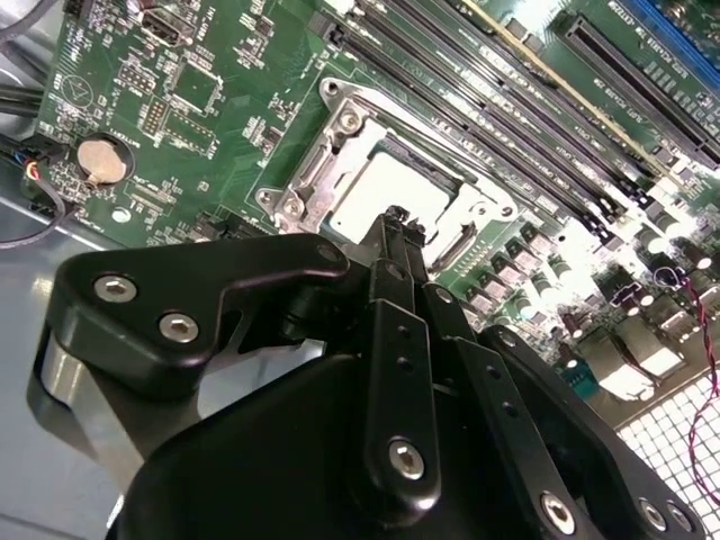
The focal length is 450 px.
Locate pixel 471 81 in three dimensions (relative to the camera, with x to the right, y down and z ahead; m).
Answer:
(0.044, -0.072, 0.170)

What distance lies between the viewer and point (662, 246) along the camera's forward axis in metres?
0.20

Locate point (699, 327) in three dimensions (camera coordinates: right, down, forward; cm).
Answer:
(16.8, 3.0, 21.7)

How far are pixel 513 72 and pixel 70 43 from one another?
0.17 m

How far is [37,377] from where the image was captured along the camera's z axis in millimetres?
76

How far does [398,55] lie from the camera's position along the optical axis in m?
0.17

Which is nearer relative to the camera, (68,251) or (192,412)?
(192,412)

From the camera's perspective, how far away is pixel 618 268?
8.61 inches

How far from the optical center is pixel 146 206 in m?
0.20

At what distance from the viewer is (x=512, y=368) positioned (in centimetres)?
10.9

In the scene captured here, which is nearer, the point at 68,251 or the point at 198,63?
the point at 198,63

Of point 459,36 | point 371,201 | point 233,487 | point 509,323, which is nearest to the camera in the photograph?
point 233,487

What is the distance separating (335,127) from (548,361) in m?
0.18

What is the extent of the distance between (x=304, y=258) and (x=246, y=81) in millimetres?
105

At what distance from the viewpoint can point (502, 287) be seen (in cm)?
21.8

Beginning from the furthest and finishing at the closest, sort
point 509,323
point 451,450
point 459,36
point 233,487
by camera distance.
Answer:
point 509,323 → point 459,36 → point 451,450 → point 233,487

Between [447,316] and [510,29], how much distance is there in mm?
115

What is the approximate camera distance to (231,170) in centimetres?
19.5

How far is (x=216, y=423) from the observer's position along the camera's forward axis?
65mm

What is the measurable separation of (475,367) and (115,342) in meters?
0.07

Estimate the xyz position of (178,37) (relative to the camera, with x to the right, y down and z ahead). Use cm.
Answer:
(-6.3, -8.1, 15.5)

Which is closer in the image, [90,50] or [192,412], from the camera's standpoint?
[192,412]

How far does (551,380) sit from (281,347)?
0.07 meters
